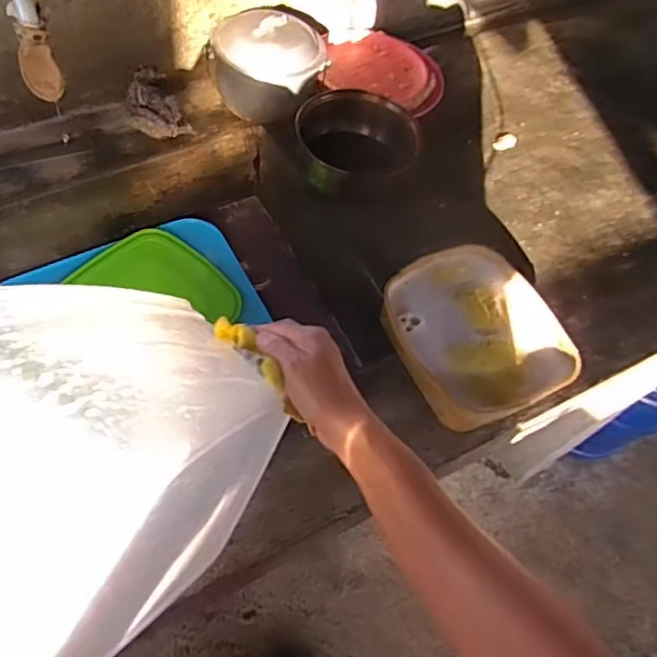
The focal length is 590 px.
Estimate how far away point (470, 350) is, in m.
0.665
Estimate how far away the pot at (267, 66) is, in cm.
88.5
